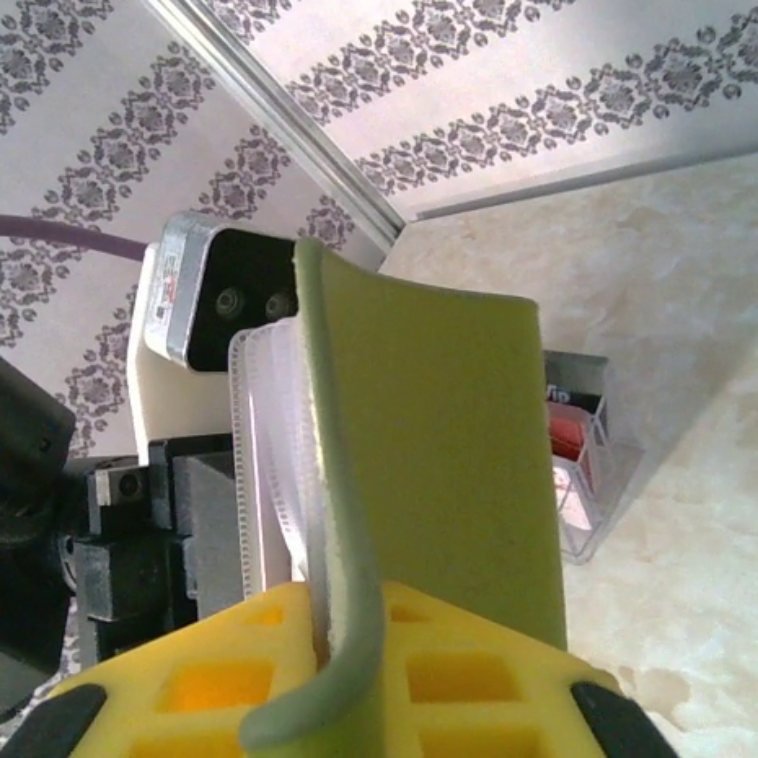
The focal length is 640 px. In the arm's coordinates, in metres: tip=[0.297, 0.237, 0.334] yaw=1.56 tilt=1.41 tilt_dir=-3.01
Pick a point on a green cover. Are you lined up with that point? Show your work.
Green cover: at (445, 431)
Going straight down, the gripper lands: below the image
Error right in the image: about 0.021 m
Error up in the image: about 0.030 m
Image right, in the arm's axes = (cos(yaw), sin(yaw)) = (cos(1.56), sin(1.56)) = (0.011, 1.000)
Image up, in the arm's axes = (-sin(yaw), cos(yaw)) = (-1.000, 0.011)
Move = error right * image right + error up * image up = 0.021 * (0.011, 1.000) + 0.030 * (-1.000, 0.011) = (-0.030, 0.021) m
Goal = tip + move = (0.297, 0.237) + (-0.030, 0.021) = (0.267, 0.258) m
Distance to move = sqrt((-0.030)^2 + 0.021^2) = 0.037 m
Lined up (within 0.02 m)? 0.037 >= 0.02, so no
